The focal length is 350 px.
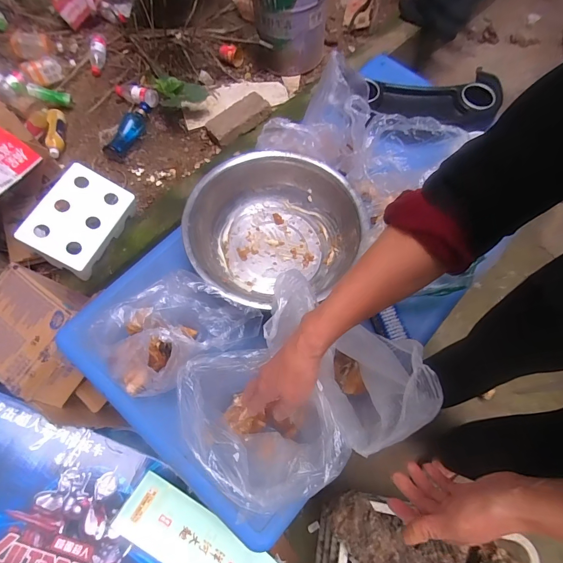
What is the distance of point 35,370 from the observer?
2.269 feet

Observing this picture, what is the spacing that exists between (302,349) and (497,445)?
0.931 metres

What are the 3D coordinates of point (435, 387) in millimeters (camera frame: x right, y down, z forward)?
(194, 138, 443)

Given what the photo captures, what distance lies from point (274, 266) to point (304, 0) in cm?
190.9

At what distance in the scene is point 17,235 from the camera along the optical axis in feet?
2.966

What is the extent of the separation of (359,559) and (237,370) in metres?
0.457

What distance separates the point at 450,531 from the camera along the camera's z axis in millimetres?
323

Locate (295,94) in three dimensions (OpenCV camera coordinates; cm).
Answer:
(4.7, -68.7, 140.0)

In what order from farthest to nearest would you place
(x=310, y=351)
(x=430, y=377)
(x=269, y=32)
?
(x=269, y=32) → (x=430, y=377) → (x=310, y=351)

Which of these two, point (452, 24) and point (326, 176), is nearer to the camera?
point (326, 176)

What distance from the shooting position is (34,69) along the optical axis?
54.35 inches

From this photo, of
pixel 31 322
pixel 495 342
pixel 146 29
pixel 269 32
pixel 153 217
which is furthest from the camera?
pixel 269 32

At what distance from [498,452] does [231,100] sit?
4.830ft

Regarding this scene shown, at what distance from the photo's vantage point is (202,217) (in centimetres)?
74.7

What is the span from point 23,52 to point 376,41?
133.9 centimetres

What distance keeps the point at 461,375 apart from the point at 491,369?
0.052 metres

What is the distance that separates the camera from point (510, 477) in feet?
1.125

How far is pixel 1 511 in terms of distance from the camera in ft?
2.111

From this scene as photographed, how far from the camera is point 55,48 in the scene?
144.6cm

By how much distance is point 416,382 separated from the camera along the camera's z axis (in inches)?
17.79

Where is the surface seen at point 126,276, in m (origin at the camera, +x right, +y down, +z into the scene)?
(-0.335, -0.006, 0.747)

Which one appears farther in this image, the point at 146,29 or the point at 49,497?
the point at 146,29

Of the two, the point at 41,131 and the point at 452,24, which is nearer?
the point at 41,131
